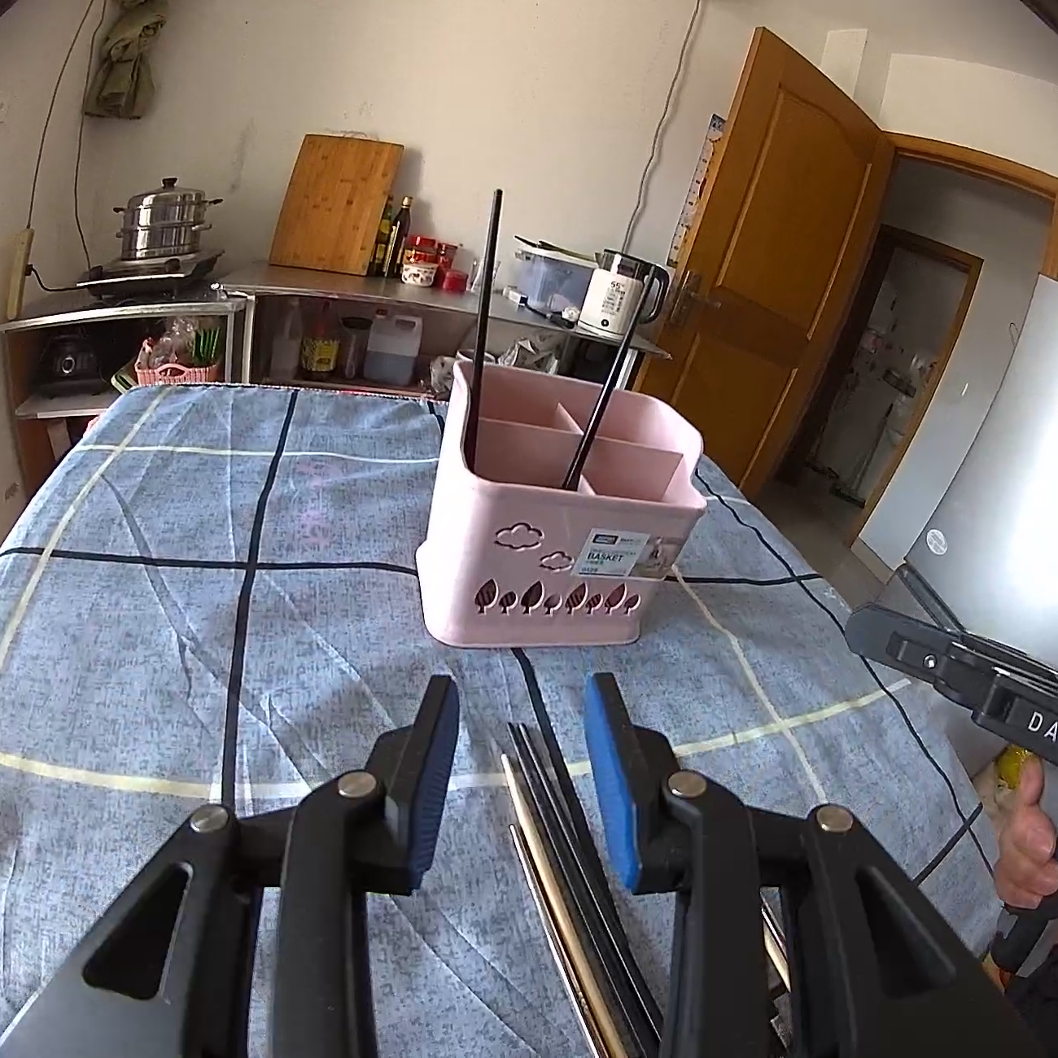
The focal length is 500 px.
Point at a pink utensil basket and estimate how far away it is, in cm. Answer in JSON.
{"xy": [567, 553], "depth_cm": 27.2}
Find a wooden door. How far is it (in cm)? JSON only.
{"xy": [770, 242], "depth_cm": 122.8}
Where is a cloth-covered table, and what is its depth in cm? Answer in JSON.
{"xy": [159, 611], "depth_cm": 23.6}
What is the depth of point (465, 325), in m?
1.54
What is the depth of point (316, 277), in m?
1.10
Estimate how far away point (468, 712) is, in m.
0.25
